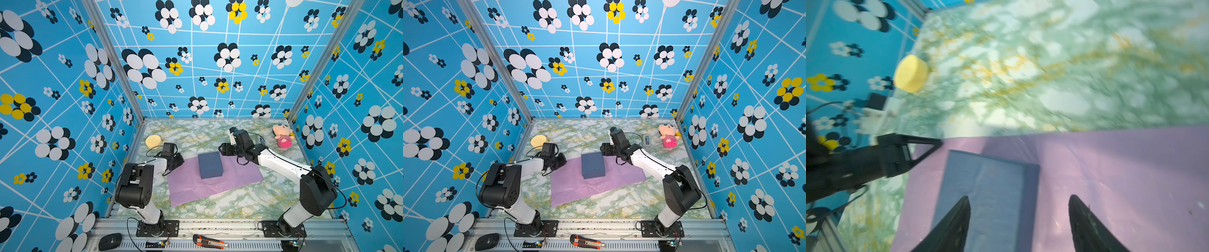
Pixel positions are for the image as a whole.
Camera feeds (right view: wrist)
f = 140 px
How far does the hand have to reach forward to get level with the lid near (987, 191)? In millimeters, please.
59
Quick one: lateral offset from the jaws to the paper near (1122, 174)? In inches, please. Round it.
6 right
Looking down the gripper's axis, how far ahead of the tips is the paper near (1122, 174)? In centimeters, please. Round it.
8
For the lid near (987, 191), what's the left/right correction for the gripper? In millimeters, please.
38 left
